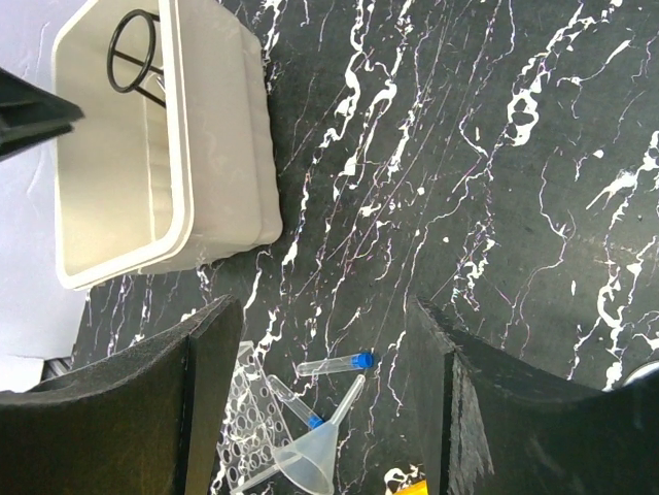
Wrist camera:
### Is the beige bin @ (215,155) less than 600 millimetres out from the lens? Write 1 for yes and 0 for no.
1

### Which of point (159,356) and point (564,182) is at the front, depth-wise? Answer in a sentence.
Comparing how far point (159,356) and point (564,182) are from the camera, the nearer is point (159,356).

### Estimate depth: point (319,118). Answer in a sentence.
From the viewpoint of this photo, point (319,118) is 459 millimetres away.

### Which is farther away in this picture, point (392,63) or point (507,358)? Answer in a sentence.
Measured from the camera, the farther of point (392,63) and point (507,358) is point (392,63).

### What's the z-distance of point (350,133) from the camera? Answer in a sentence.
Looking through the camera, point (350,133) is about 434 millimetres away.

